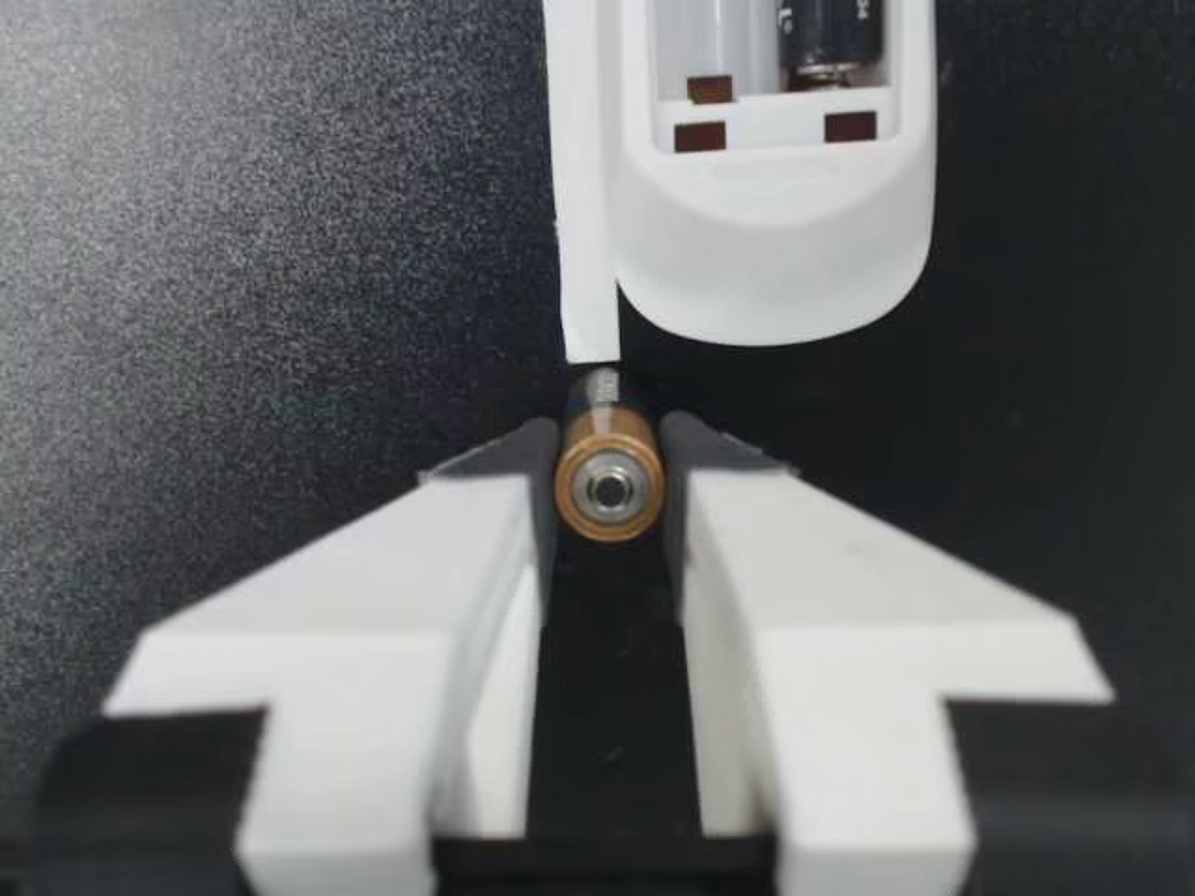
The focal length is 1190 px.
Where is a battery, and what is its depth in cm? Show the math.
Location: (831, 38)
Edge pixels: (781, 42), (882, 42)
Span in the image = 882 − 781 = 101 px
Actual span ≈ 1.3 cm
Distance from the camera = focal length × actual span ÷ span in the image = 1190 × 1.3 ÷ 101 = 15.3 cm
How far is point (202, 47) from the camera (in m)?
0.18
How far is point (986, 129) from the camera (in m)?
0.18
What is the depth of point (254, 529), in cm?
19.6
